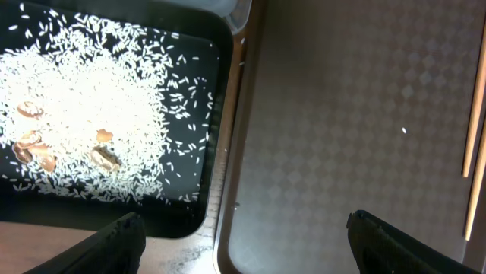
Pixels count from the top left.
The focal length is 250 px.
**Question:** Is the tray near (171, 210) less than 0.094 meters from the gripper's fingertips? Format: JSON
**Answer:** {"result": false}

